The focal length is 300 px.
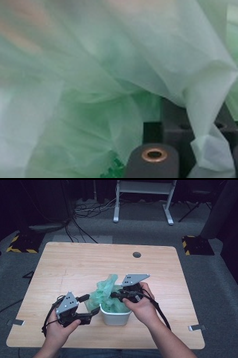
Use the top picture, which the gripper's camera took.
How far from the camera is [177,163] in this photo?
0.221 ft

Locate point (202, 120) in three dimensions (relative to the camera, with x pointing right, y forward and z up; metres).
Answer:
(0.023, 0.082, -0.009)

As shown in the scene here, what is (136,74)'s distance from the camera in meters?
0.105

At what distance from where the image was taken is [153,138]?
87mm

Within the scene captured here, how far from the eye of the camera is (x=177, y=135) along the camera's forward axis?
80mm

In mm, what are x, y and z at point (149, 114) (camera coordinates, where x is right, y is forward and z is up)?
(12, 113, -10)

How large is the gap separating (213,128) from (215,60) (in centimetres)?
2.0

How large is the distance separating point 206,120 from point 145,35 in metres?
0.031

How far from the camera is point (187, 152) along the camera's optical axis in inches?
3.17

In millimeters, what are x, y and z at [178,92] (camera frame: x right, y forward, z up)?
(19, 94, -1)

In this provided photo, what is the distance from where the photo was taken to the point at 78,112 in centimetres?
13.4

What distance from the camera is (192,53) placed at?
0.088m

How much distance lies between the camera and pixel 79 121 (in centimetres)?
13.5

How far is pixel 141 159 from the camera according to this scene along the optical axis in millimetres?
70

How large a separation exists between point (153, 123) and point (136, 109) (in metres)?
0.028
